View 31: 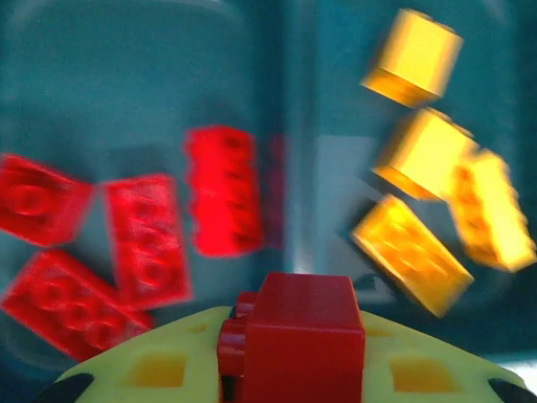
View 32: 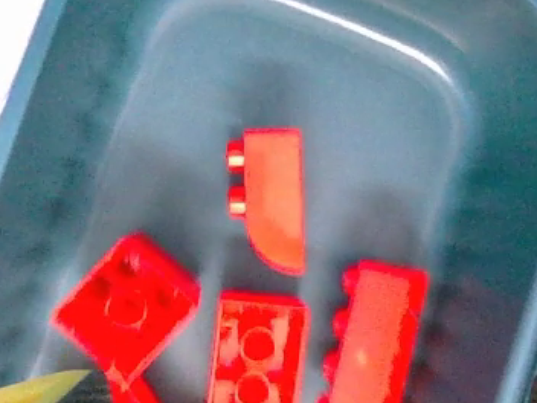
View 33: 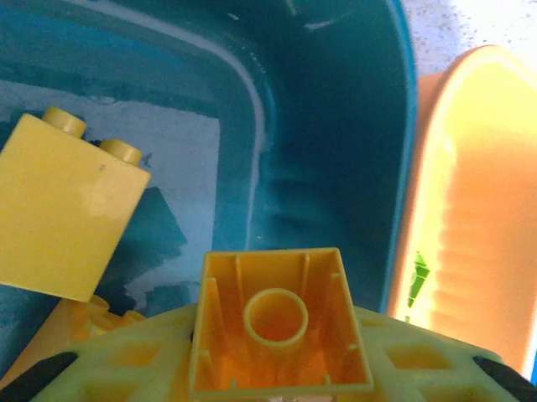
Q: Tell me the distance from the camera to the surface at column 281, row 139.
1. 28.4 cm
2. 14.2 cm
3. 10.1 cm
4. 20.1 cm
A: 2
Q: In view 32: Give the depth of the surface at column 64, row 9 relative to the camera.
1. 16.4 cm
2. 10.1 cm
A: 1
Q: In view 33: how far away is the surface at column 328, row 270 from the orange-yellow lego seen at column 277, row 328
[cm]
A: 2.0 cm
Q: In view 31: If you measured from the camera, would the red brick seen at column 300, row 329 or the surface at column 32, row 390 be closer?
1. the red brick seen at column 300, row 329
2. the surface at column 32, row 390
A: 1
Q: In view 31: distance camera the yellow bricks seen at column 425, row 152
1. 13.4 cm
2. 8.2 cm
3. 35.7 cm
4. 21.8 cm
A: 4
